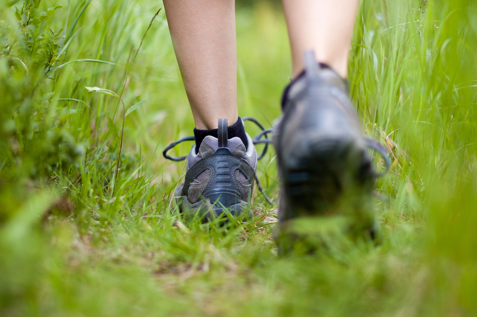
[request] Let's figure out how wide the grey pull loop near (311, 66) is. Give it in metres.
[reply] 0.012 metres.
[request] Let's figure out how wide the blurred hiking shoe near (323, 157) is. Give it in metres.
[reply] 0.095 metres.
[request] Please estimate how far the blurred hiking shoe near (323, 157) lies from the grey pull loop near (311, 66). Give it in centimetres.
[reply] 9.2 centimetres.
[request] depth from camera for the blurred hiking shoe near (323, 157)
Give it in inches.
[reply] 15.7 inches.
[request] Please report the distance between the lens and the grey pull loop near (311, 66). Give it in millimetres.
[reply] 436 millimetres.
